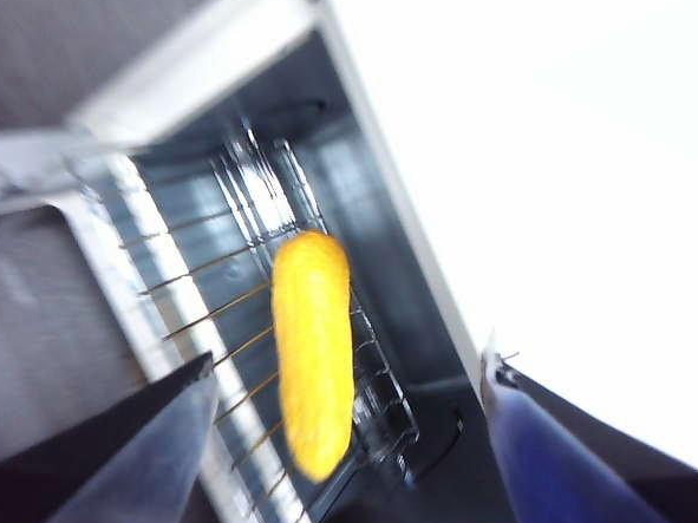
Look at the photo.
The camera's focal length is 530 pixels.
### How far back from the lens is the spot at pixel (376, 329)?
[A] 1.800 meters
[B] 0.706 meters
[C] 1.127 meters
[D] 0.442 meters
D

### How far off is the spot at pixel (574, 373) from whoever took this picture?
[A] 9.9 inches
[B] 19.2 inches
A

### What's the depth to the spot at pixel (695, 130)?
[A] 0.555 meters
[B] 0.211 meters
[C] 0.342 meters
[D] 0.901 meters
B

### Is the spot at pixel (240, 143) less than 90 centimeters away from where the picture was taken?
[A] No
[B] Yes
B

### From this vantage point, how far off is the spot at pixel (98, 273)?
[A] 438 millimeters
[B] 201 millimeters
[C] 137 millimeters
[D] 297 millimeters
D

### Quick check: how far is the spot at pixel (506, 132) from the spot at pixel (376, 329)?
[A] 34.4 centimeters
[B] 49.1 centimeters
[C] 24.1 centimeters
C

